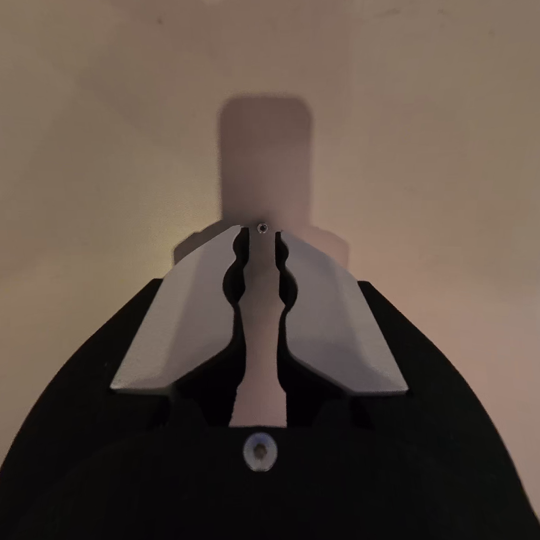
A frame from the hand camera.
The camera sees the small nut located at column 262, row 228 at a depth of 15 cm.
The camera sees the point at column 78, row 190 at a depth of 13 cm.
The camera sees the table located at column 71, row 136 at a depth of 13 cm.
